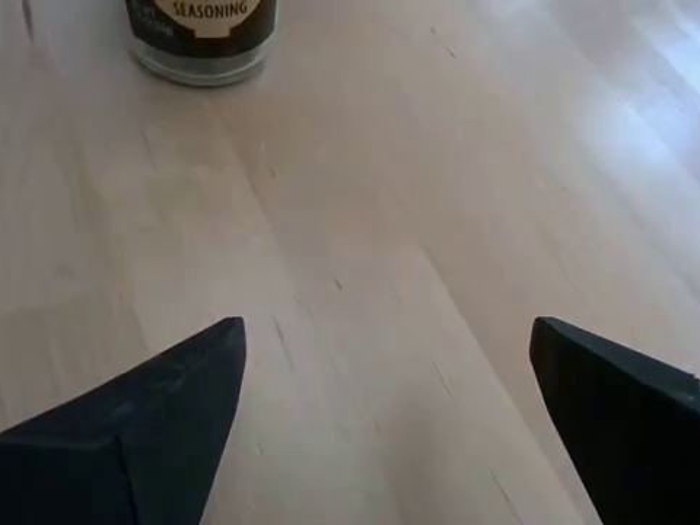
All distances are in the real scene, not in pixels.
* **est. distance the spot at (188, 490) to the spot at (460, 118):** 17.8 cm.
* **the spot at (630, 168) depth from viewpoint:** 21.1 cm.
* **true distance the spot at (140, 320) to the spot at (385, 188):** 9.7 cm.
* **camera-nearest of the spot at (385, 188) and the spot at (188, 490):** The spot at (188, 490).
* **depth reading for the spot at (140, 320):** 14.1 cm.
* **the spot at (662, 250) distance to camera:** 19.2 cm.
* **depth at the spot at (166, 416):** 7.1 cm.
